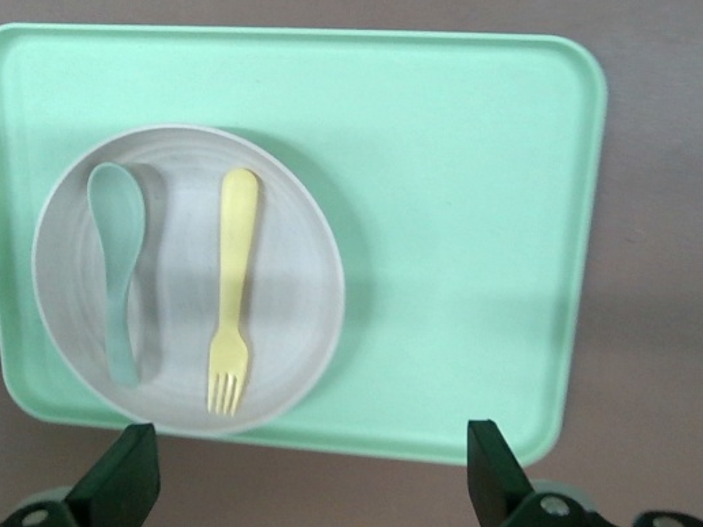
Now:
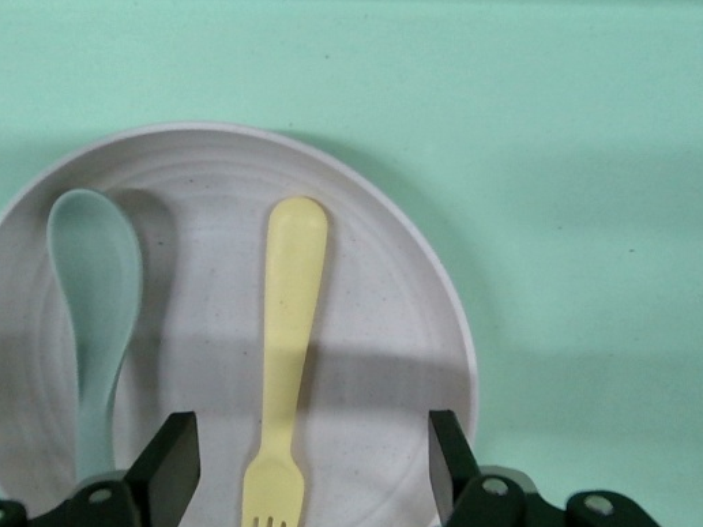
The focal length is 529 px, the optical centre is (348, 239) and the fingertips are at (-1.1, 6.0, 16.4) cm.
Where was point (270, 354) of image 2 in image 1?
[223, 268]
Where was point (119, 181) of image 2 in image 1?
[131, 158]
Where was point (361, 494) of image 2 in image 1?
[283, 358]
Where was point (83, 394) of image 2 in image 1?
[109, 293]
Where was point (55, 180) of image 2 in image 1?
[91, 157]
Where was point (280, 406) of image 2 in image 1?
[230, 302]
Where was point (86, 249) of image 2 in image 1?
[111, 201]
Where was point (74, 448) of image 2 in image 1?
[102, 329]
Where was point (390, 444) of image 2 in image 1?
[300, 327]
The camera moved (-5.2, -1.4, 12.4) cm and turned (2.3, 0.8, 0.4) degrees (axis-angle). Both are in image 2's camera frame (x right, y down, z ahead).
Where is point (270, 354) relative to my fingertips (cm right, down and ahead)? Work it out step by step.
In image 1: (223, 268)
Lens distortion: small
Corrected for the turn = (223, 268) rotated by (-2.3, -0.8, -0.4) degrees = (215, 290)
Parallax in y = 290 - 354 = -64 px
Pixels from centre = 290 - 239 = 51 px
Depth = (focal length * move down - pixels from centre * move ahead) / parallax = (529 * (-1.4) - 51 * 12.4) / (-64) = (-740.6 - 632.4) / (-64) = -1373 / (-64) = 21.5 cm
Right of the camera = (x - centre x) * depth / focal length = (270 - 348) * 21.5 / 529 = -3.2 cm
Down from the camera = (y - centre y) * depth / focal length = (354 - 239) * 21.5 / 529 = 4.7 cm
From the fingertips = (right, down, depth) - fingertips = (-3.2, 4.7, 21.5) - (-1.1, 6.0, 16.4) = (-2.1, -1.3, 5.1) cm
Would the fingertips close on that exact spot? no
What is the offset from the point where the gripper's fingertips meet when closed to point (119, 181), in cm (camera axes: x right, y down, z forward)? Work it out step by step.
In image 1: (131, 158)
Lens distortion: small
Corrected for the turn = (131, 158) rotated by (-2.3, -0.8, -0.4) degrees = (123, 181)
Parallax in x = 123 - 119 = 4 px, too small to triangulate
Depth ~ 20.0 cm
Right of the camera = (x - centre x) * depth / focal length = (119 - 348) * 20.0 / 529 = -8.7 cm
Down from the camera = (y - centre y) * depth / focal length = (181 - 239) * 20.0 / 529 = -2.2 cm
From the fingertips = (right, down, depth) - fingertips = (-8.7, -2.2, 20.0) - (-1.1, 6.0, 16.4) = (-7.6, -8.2, 3.6) cm
Would the fingertips close on that exact spot? no
